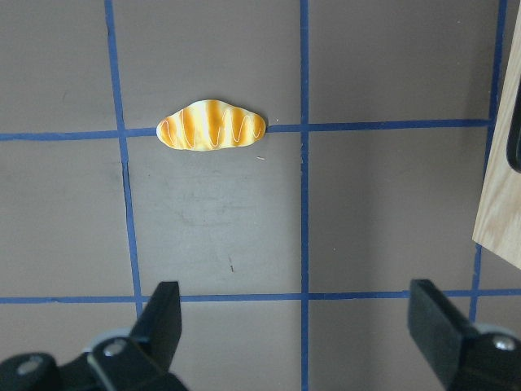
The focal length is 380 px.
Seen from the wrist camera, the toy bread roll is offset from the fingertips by 86 mm left.
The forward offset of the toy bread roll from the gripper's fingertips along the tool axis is 326 mm.
